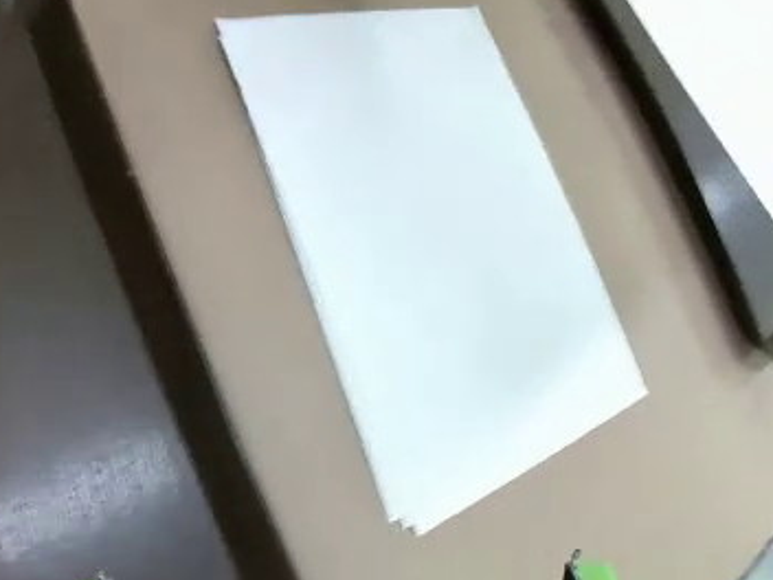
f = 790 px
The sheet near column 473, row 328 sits 18.1 in from the camera.
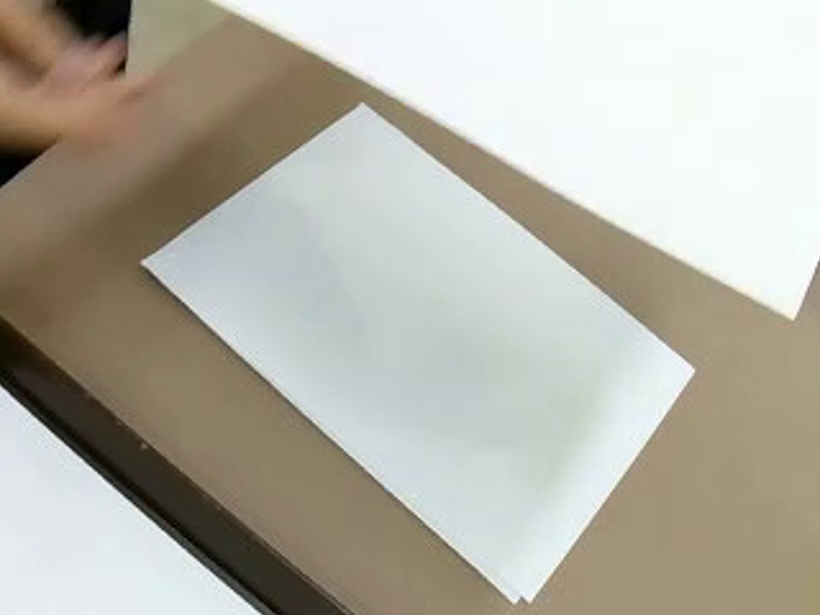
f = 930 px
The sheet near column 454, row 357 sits 22.0 in from the camera.
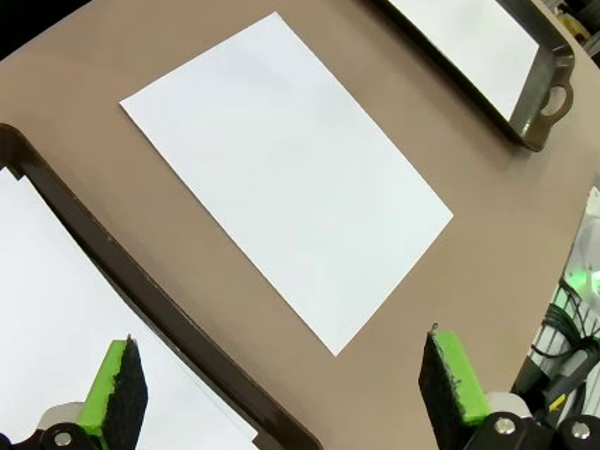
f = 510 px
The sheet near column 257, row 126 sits 18.9 in from the camera.
